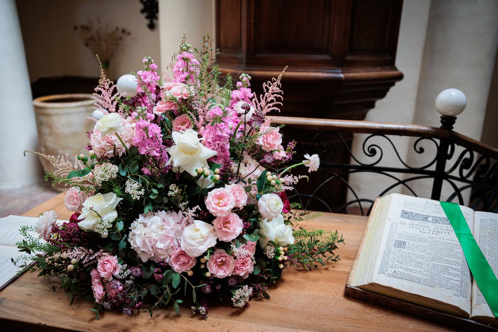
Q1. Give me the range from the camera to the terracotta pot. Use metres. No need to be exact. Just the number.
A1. 3.1

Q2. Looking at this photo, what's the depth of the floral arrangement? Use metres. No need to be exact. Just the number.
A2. 1.1

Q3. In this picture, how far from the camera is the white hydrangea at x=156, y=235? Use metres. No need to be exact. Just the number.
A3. 1.0

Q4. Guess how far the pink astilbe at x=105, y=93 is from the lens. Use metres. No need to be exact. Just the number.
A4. 1.1

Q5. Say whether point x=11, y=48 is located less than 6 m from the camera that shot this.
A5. Yes.

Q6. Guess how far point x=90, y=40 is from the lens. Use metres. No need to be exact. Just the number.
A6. 4.3

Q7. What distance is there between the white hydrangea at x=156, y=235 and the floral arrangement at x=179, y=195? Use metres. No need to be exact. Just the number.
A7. 0.1

